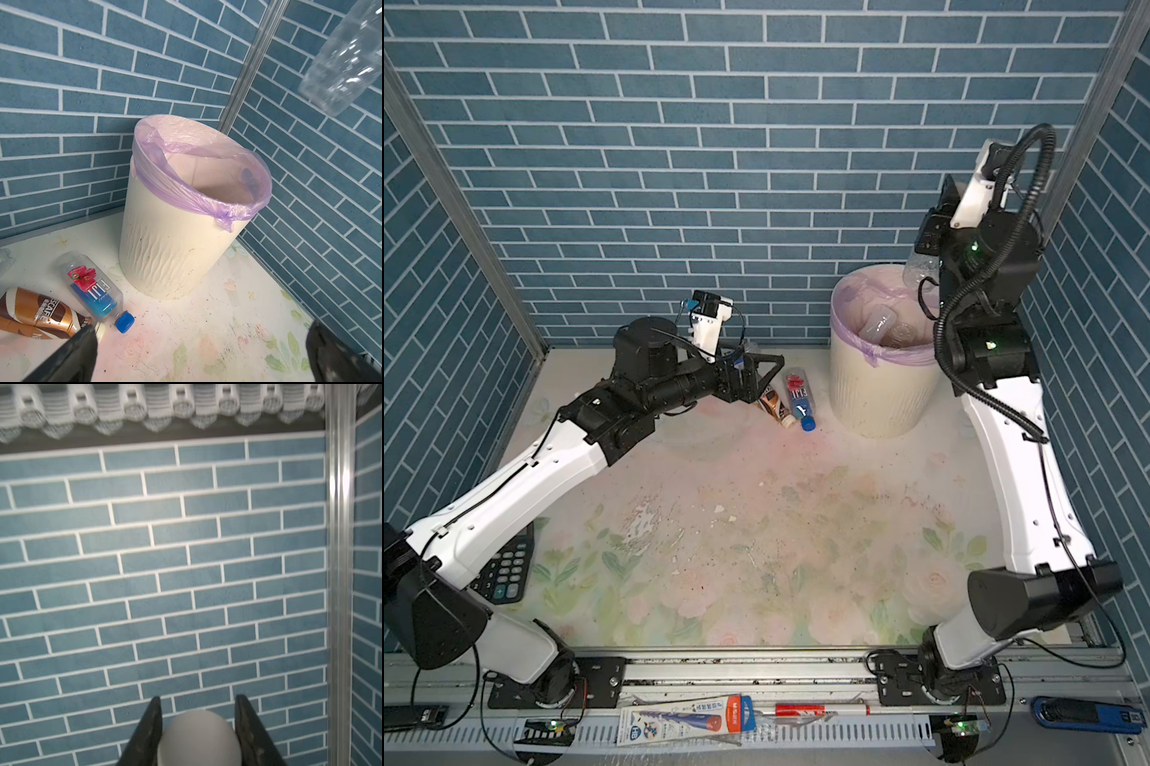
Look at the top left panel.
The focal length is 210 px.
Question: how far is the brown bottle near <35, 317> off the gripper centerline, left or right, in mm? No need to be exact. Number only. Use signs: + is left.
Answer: 253

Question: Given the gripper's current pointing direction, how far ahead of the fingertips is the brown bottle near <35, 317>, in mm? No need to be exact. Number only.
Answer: 168

